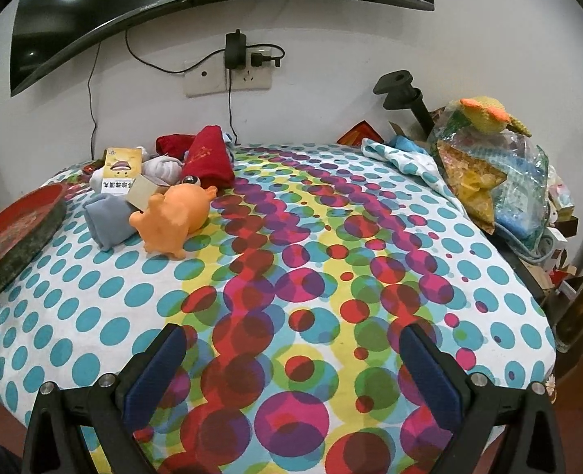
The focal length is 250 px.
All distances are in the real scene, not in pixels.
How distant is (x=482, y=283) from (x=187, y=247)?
0.830 ft

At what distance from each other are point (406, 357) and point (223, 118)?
50.2 cm

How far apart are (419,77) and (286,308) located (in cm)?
52.3

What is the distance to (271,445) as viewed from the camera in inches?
3.26

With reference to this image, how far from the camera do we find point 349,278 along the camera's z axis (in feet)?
0.564

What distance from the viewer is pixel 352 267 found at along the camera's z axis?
0.181 metres

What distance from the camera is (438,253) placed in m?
0.194

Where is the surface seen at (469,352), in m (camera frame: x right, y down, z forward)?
(0.110, 0.069, 0.114)

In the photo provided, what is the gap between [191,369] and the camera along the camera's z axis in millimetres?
114

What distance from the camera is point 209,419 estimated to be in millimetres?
91

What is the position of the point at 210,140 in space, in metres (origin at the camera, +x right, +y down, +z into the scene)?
(-0.105, -0.127, 0.300)

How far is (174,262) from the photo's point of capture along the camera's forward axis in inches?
7.41

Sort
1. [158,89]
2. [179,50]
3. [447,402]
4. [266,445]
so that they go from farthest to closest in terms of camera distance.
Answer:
[158,89] > [179,50] > [266,445] > [447,402]

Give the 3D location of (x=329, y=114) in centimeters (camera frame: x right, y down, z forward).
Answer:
(7.4, -24.4, 45.5)

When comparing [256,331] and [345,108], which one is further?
[345,108]

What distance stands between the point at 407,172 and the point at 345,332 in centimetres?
29.2

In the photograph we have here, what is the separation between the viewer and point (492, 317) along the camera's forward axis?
133 mm

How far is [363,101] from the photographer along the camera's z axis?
43.6cm

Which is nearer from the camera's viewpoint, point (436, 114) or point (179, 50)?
point (179, 50)

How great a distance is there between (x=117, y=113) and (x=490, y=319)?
2.305 feet

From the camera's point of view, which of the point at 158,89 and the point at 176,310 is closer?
the point at 176,310

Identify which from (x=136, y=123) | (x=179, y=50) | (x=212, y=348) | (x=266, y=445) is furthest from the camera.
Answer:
(x=136, y=123)
